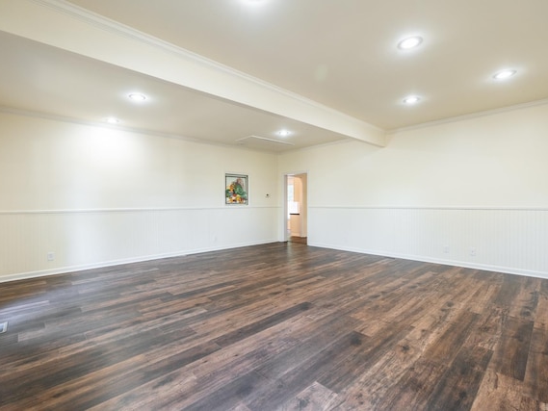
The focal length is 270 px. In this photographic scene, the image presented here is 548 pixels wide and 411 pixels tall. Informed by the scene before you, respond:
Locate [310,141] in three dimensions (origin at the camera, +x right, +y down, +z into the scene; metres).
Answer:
(0.88, -1.55, 6.45)

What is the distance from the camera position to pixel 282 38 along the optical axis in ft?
8.10

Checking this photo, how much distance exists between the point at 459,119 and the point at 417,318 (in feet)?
12.5

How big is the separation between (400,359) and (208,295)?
2.25 meters

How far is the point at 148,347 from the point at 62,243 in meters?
3.44

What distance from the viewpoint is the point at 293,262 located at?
525 cm

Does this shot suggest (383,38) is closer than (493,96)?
Yes

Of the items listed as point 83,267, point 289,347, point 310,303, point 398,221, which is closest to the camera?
point 289,347

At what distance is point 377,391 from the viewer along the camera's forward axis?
66.8 inches

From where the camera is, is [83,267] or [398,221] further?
[398,221]

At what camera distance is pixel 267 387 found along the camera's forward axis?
5.65ft

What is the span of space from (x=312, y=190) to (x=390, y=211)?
2.11 m

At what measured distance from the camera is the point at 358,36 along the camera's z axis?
7.98 ft

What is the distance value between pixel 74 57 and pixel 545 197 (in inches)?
240

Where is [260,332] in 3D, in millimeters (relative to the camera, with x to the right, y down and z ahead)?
(-123, 1155, 2439)

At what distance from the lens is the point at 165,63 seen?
8.33 ft

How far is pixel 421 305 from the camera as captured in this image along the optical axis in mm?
3068

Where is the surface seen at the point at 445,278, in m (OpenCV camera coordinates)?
(2.61, 1.11, 4.11)

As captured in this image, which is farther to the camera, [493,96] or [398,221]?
[398,221]

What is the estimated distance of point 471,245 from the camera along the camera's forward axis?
15.6ft

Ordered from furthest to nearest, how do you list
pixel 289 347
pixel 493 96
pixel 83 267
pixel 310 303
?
1. pixel 83 267
2. pixel 493 96
3. pixel 310 303
4. pixel 289 347

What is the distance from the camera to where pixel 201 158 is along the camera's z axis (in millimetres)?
6270

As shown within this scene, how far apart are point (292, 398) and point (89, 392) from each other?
1273mm
